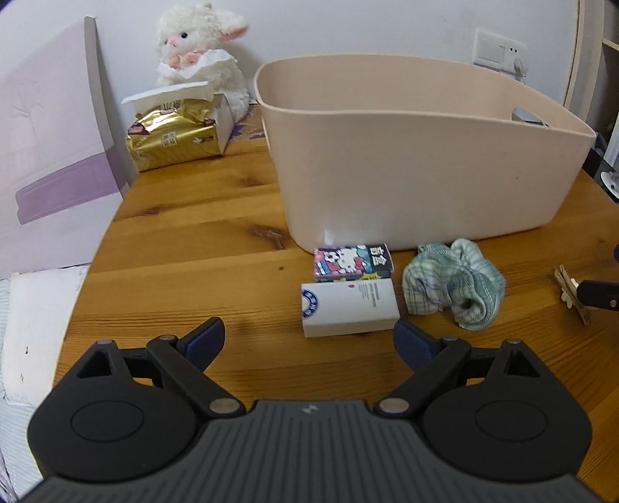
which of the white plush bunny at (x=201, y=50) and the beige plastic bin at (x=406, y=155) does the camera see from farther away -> That would be the white plush bunny.
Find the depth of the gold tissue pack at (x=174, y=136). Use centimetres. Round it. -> It's about 32 cm away.
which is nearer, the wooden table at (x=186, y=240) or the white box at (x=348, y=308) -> The white box is nearer.
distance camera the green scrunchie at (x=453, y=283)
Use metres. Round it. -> 0.14 m, roughly.
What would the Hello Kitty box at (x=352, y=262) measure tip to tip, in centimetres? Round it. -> I'd guess 5 cm.
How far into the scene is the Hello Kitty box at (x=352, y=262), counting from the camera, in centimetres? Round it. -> I'd say 19 cm.
